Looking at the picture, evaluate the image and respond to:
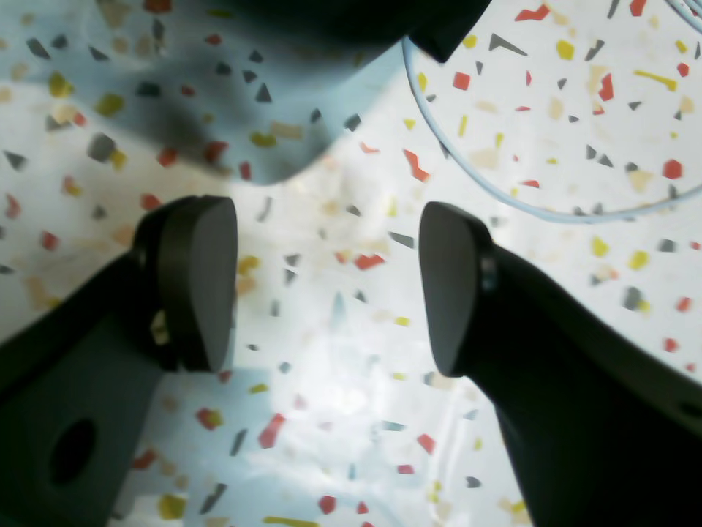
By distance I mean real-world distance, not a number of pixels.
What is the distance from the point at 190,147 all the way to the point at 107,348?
0.158 metres

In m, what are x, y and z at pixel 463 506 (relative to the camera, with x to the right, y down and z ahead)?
(0.062, 0.135, 0.227)

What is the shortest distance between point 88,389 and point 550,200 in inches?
9.58

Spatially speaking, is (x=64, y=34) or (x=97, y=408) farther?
(x=64, y=34)

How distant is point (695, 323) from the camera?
255 mm

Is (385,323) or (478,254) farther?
(385,323)

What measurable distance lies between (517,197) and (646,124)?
0.096m

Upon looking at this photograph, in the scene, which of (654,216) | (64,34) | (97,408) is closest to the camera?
(97,408)

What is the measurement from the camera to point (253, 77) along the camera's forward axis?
0.689 feet

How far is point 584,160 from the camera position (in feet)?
0.800

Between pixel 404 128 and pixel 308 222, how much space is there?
0.075 m

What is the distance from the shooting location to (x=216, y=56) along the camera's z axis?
207 mm

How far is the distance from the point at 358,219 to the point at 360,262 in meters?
0.024

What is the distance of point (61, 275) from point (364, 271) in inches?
6.18

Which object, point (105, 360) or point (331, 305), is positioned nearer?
point (105, 360)

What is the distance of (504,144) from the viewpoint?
235mm

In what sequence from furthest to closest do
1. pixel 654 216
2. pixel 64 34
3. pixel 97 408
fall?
pixel 654 216 → pixel 64 34 → pixel 97 408

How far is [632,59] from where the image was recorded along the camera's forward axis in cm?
25.0

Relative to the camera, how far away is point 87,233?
196mm

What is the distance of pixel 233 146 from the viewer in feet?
0.684

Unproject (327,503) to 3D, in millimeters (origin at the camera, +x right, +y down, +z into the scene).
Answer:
(-13, 128, 214)

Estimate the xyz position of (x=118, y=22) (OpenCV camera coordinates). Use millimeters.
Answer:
(-120, -125, 198)

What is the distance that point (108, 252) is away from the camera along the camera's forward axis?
0.198 meters
